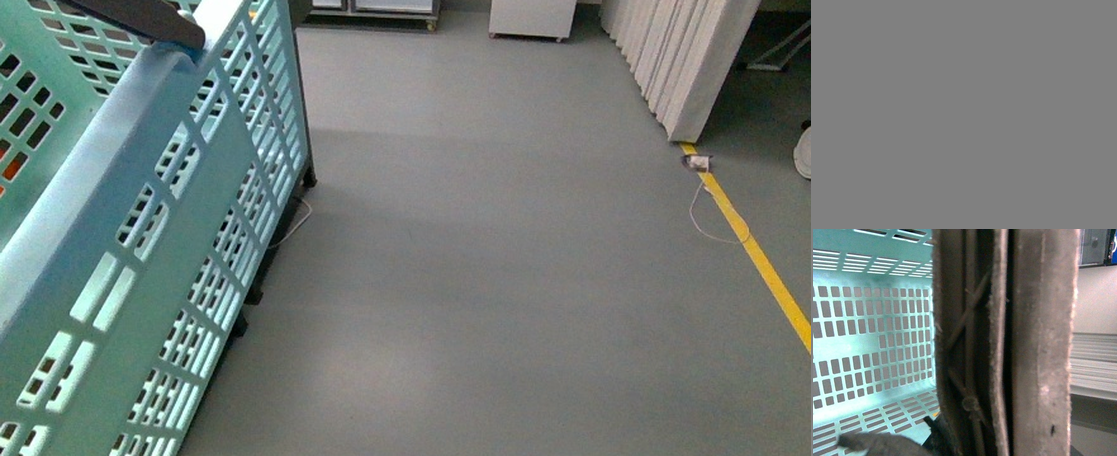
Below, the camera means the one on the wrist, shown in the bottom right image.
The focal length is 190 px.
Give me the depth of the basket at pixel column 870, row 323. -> About 27.2 centimetres
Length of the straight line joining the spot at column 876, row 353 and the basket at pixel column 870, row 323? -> About 4.6 centimetres
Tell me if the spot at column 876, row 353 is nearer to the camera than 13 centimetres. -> No
